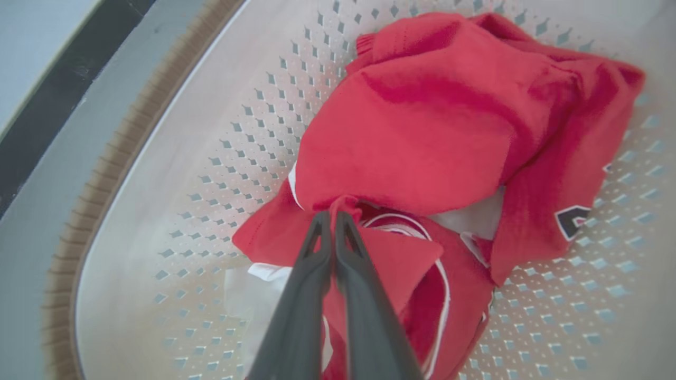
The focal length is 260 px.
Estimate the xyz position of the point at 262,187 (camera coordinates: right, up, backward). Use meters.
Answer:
(-0.058, -0.004, -0.200)

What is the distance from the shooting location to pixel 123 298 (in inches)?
4.79

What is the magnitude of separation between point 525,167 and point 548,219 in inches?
1.43

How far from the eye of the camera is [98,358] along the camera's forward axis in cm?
10.3

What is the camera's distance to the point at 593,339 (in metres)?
0.109

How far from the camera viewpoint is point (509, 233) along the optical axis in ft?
0.532

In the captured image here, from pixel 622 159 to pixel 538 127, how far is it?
48mm

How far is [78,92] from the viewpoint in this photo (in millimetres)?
309

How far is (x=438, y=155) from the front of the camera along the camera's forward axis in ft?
0.475

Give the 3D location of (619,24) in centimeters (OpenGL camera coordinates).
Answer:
(12.9, 7.3, -10.9)

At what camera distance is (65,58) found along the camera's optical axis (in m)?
0.283

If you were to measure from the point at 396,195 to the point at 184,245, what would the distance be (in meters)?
0.129

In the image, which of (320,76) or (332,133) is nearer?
(332,133)

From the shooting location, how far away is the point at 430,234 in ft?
0.586

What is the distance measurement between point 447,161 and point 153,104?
0.147 metres

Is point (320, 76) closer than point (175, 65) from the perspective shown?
No

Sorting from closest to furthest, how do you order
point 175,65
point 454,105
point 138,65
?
point 175,65 < point 454,105 < point 138,65

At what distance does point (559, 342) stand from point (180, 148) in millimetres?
212

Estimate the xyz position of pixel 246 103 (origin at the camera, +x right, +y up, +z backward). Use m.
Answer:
(-0.053, 0.045, -0.148)

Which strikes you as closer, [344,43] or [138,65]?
[344,43]

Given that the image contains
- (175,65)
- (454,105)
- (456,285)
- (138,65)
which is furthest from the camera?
(138,65)

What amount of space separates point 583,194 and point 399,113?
104 millimetres

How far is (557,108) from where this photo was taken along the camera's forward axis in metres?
0.132
